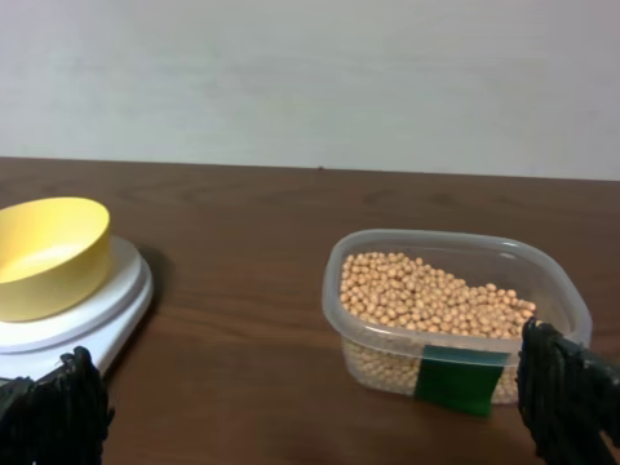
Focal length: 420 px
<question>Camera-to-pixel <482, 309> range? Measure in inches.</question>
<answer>11.7</answer>
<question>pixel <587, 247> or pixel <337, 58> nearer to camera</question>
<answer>pixel <587, 247></answer>
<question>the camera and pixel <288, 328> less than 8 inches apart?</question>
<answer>no</answer>
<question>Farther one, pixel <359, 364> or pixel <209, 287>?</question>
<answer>pixel <209, 287></answer>
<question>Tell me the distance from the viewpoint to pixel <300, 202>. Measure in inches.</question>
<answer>21.1</answer>
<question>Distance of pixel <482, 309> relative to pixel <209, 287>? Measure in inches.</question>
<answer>9.2</answer>
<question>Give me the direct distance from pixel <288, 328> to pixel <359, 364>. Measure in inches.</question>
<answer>3.3</answer>
